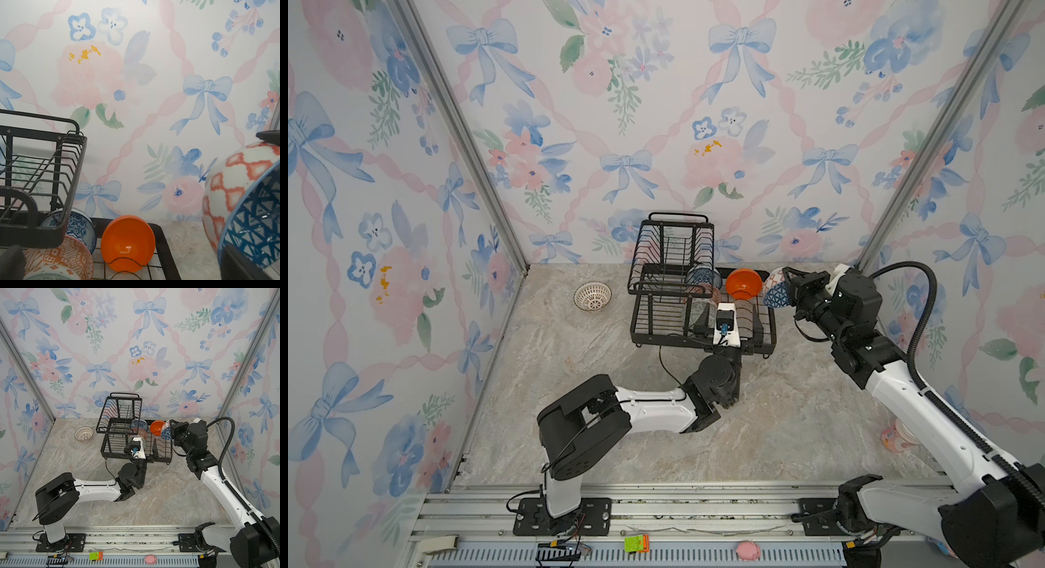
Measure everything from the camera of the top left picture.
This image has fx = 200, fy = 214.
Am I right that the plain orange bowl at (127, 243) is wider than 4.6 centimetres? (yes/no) Yes
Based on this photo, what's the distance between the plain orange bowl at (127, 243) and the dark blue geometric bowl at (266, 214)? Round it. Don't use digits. Thirty-one centimetres
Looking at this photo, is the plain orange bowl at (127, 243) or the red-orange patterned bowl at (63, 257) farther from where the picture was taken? The plain orange bowl
